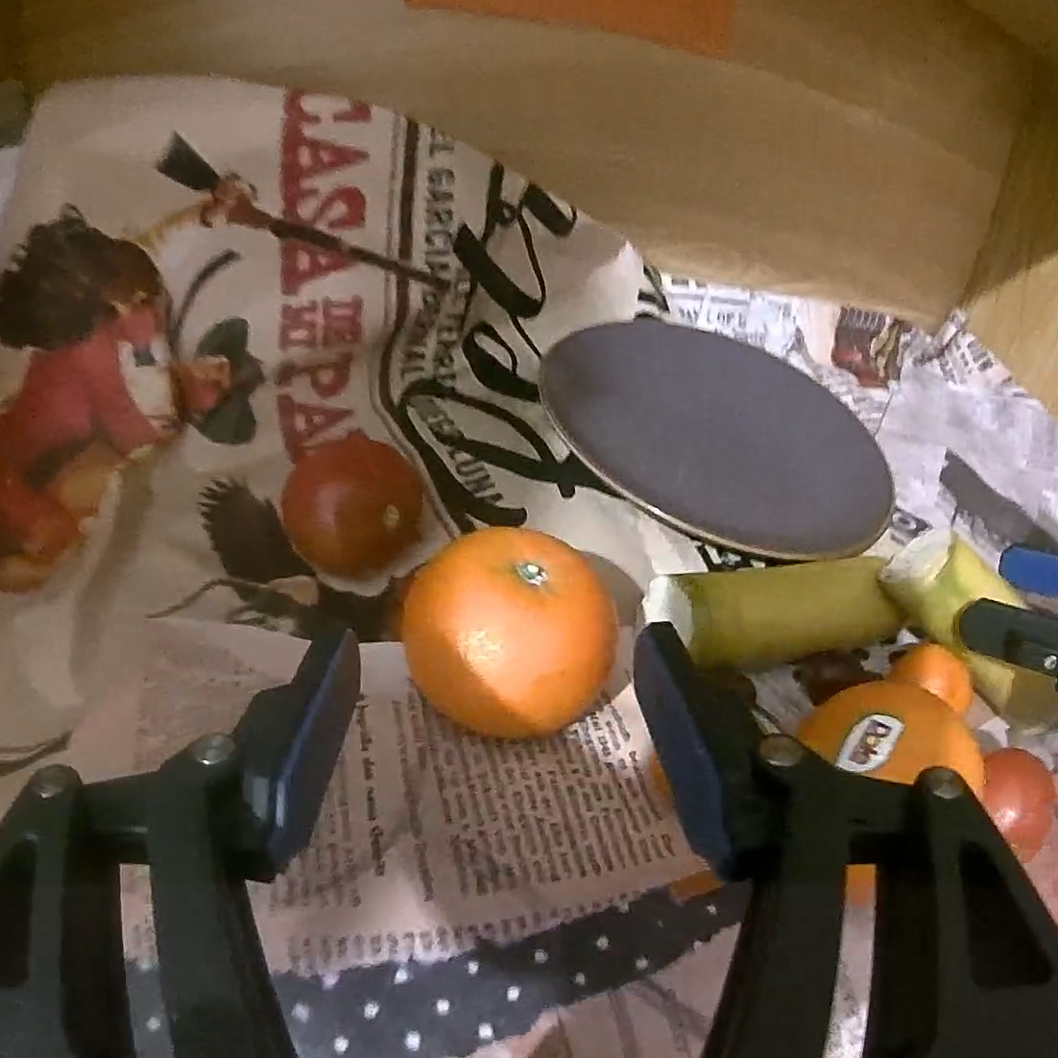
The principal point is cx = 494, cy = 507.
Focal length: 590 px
- Using the camera axes x right, y up, z forward, what are the x, y, z coordinates of the sticker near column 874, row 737 in centimeters?
= (9.5, -6.4, 11.6)
